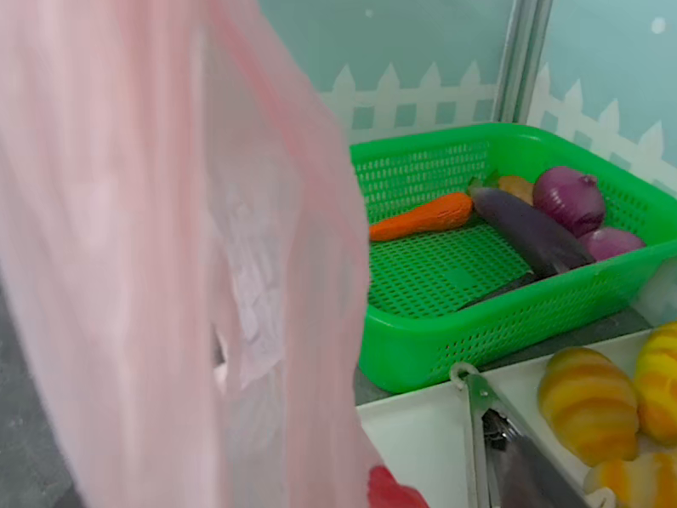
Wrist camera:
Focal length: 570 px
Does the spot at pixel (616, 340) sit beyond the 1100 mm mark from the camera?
No.
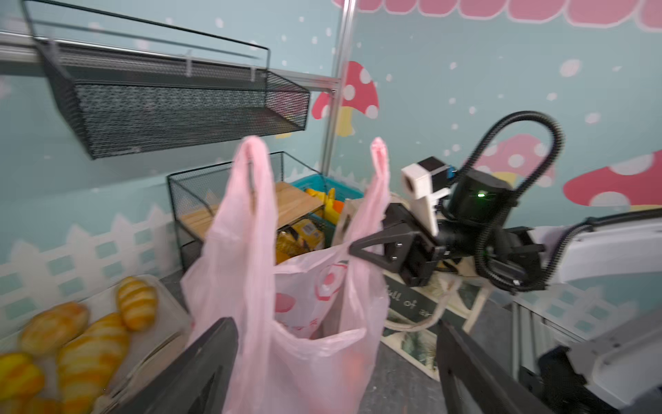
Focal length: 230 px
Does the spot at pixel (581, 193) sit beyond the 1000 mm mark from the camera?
No.
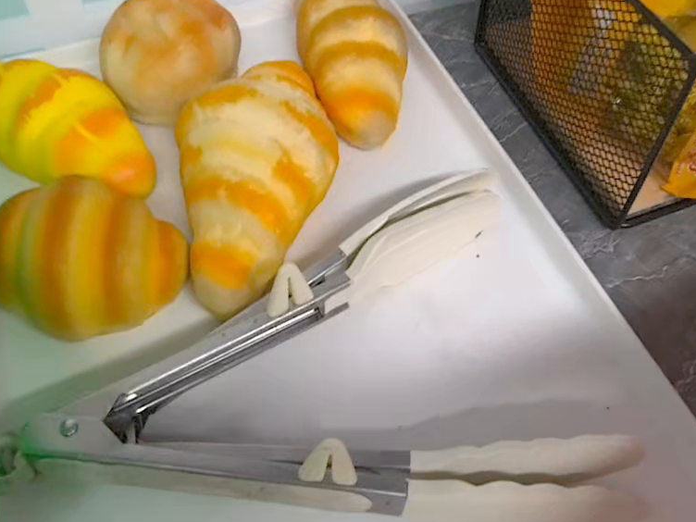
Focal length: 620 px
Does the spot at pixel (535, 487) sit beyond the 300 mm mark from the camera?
No.
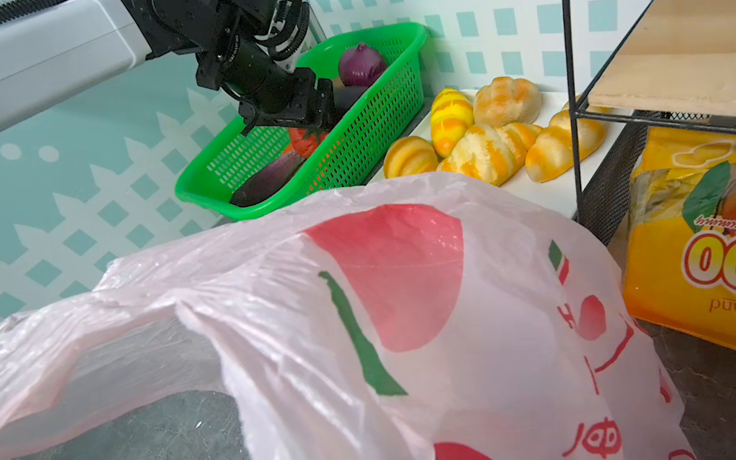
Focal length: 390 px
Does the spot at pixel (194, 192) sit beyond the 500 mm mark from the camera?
Yes.
